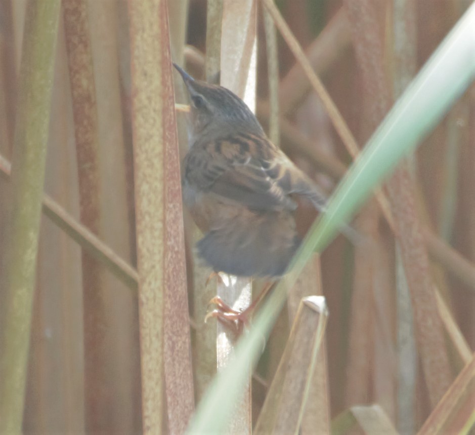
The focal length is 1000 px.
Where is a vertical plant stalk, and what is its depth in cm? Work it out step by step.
Pixel: (173, 259)
Edge pixels: (164, 1), (179, 432)
Span in pixels = √((179 − 164)² + (432 − 1)²) = 431 px
Physical span ≈ 10.5 cm
Distance = focal length × physical span / span in pixels = 1000 × 10.5 / 431 = 24.4 cm
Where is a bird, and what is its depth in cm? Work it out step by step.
Pixel: (240, 187)
Edge pixels: (175, 64), (270, 278)
Span in pixels = √((270 − 175)² + (278 − 64)²) = 234 px
Physical span ≈ 7.5 cm
Distance = focal length × physical span / span in pixels = 1000 × 7.5 / 234 = 32.1 cm
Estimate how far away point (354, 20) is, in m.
0.306
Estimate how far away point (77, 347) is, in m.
0.347
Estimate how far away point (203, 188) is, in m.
0.339
